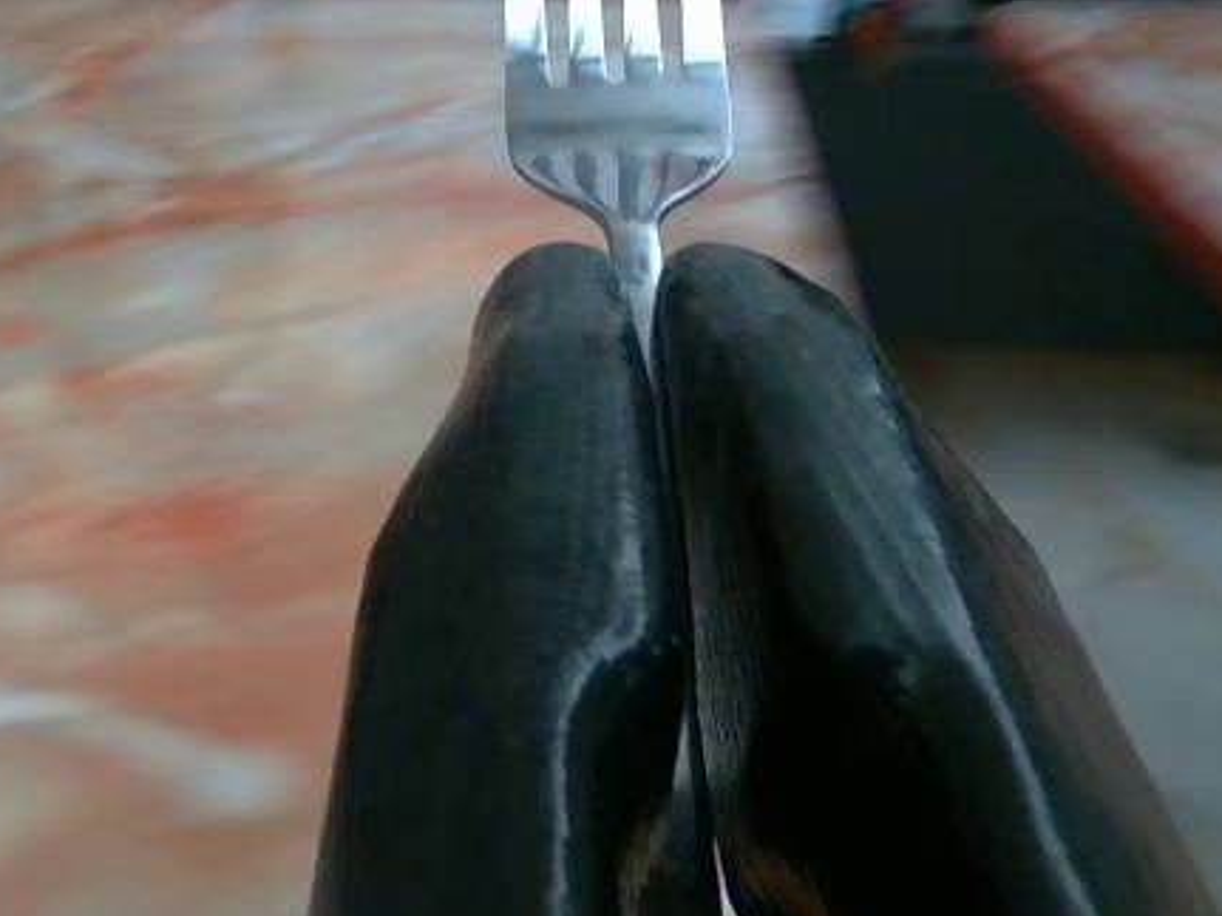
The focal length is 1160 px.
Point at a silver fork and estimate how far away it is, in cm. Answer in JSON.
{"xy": [622, 148], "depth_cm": 11.6}
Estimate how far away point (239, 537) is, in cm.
27.3
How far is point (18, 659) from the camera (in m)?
0.239
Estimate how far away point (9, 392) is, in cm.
33.6
